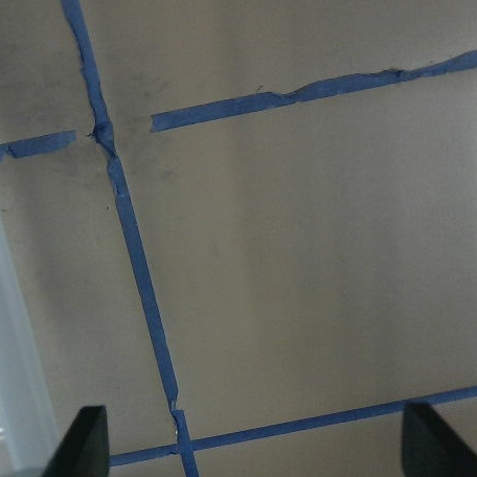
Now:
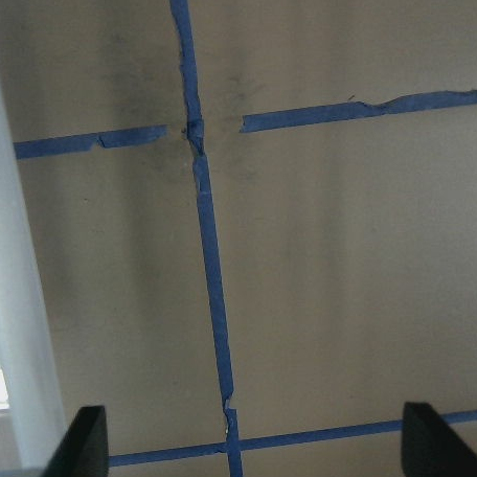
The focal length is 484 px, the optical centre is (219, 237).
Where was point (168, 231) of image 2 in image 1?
[91, 237]
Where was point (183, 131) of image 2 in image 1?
[92, 135]
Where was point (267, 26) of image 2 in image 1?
[164, 22]
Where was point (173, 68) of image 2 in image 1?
[74, 72]
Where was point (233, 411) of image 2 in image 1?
[181, 412]
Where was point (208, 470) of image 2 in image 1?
[163, 472]
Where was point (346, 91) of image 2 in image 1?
[253, 82]
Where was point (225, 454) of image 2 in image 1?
[178, 455]
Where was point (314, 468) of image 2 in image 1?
[270, 464]
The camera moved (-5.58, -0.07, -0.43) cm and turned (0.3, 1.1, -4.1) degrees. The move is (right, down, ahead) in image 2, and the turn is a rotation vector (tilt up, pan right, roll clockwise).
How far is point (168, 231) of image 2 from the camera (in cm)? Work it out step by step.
In image 1: (91, 237)
Lens distortion: small
With the camera's turn undone = (91, 237) rotated by (-0.3, -1.1, 4.1) degrees = (81, 230)
Shift in x = 81 - 168 = -87 px
Pixels from centre = 81 - 219 = -138 px
Depth = (focal length × move right - pixels from centre × move ahead) / shift = (484 × (-5.58) - (-138) × (-0.43)) / (-87) = (-2700.72 - 59.34) / (-87) = -2760.06 / (-87) = 31.7 cm
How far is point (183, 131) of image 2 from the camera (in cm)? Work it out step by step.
In image 1: (92, 135)
Lens distortion: small
With the camera's turn undone = (92, 135) rotated by (-0.3, -1.1, 4.1) degrees = (90, 128)
Shift in x = 90 - 183 = -93 px
Pixels from centre = 90 - 219 = -129 px
Depth = (focal length × move right - pixels from centre × move ahead) / shift = (484 × (-5.58) - (-129) × (-0.43)) / (-93) = (-2700.72 - 55.47) / (-93) = -2756.19 / (-93) = 29.6 cm
